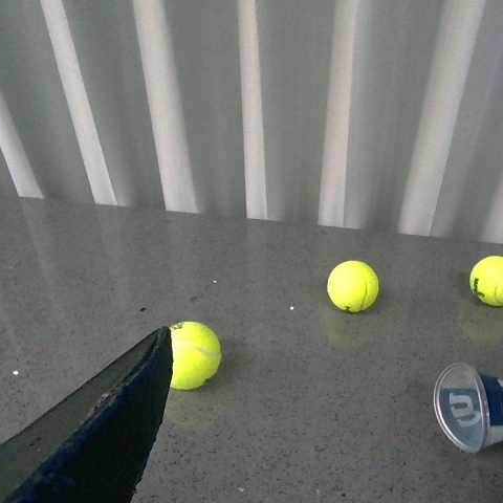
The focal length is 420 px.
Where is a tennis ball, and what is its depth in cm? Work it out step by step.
Position in the image: (496, 277)
Endpoints: (496, 256), (496, 305)
Apparent size = 305 - 256 = 49 px
Actual size ~ 6.7 cm
Depth = focal length * actual size / apparent size = 420 * 6.7 / 49 = 57.4 cm
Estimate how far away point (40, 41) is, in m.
0.669
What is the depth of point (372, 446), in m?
0.384
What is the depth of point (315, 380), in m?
0.451
